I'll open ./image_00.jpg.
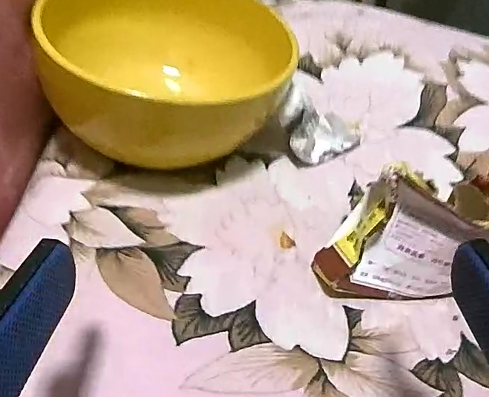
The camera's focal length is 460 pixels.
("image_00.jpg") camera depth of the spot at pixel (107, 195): 21.0 cm
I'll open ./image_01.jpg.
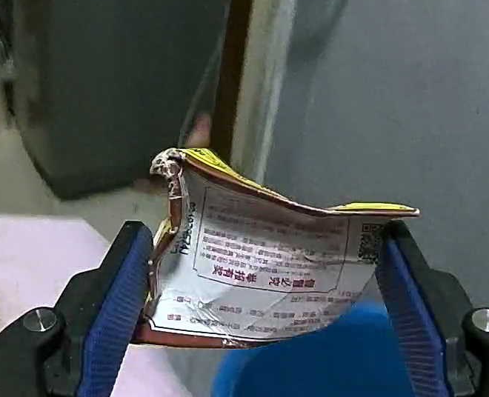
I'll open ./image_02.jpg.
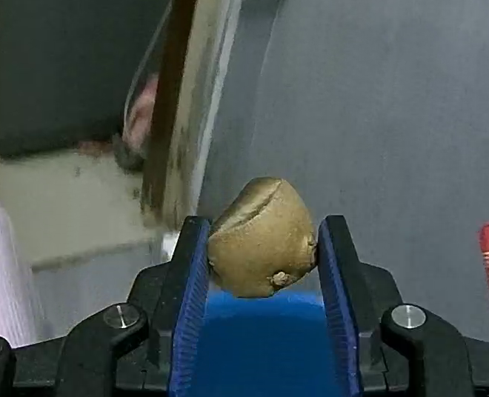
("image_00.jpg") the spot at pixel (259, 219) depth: 21.2 cm
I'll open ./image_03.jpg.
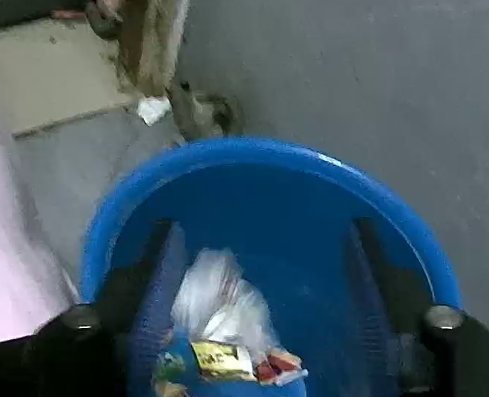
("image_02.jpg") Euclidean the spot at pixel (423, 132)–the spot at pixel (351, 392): 62.5 cm
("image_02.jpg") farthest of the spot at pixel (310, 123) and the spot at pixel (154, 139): the spot at pixel (154, 139)
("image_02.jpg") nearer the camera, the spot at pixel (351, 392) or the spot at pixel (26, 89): the spot at pixel (351, 392)
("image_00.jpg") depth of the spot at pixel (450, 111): 25.9 cm
